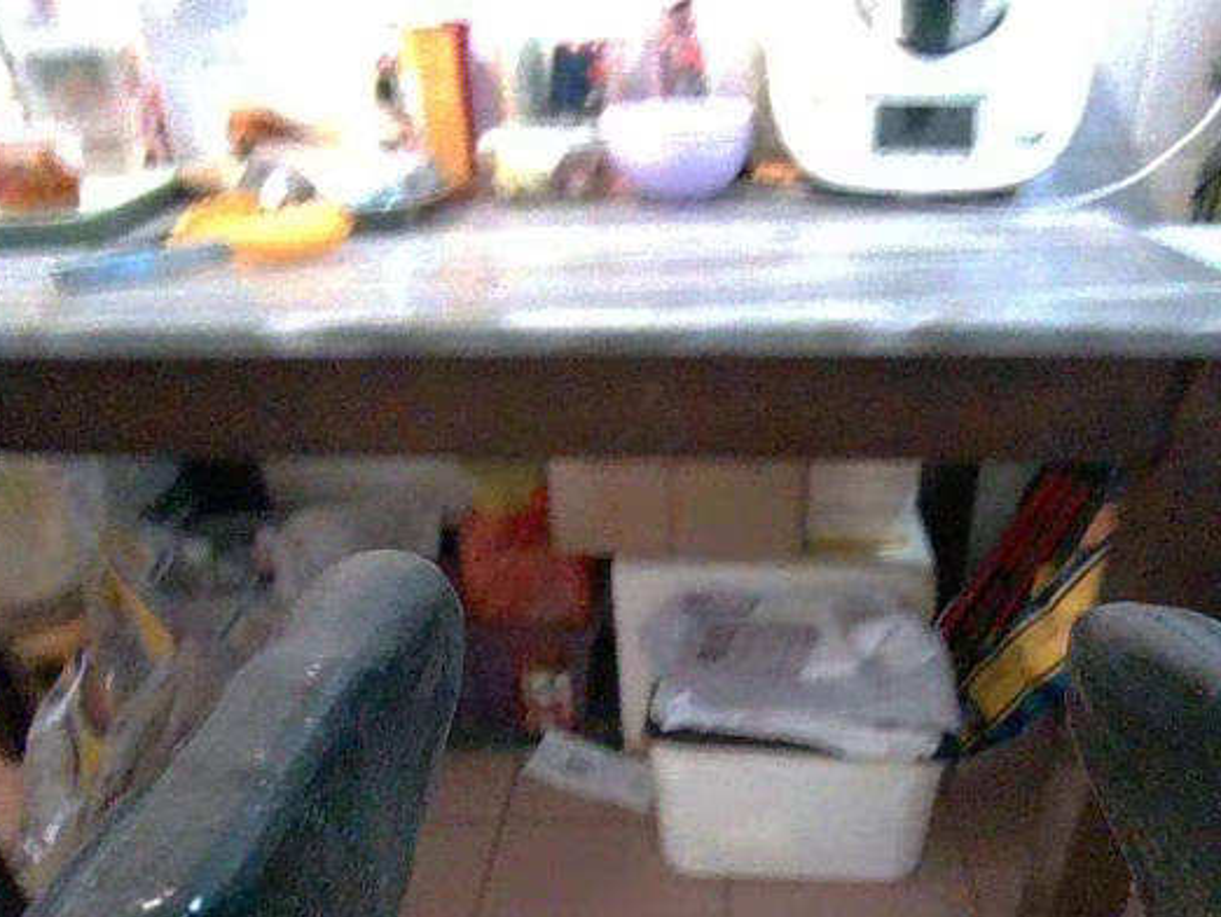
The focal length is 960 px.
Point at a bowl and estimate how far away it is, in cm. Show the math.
Location: (679, 146)
Opposite edges: (606, 148), (749, 148)
Apparent size = 749 - 606 = 143 px
Real size ≈ 13.0 cm
Depth = focal length * real size / apparent size = 960 * 13.0 / 143 = 87.3 cm
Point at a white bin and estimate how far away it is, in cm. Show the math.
Location: (740, 812)
Opposite edges: (658, 806), (926, 827)
Apparent size = sqrt((926 - 658)^2 + (827 - 806)^2) = 269 px
Real size ≈ 28.6 cm
Depth = focal length * real size / apparent size = 960 * 28.6 / 269 = 102.1 cm
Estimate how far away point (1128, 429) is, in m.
0.57
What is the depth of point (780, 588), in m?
1.12
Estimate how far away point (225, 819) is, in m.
0.06
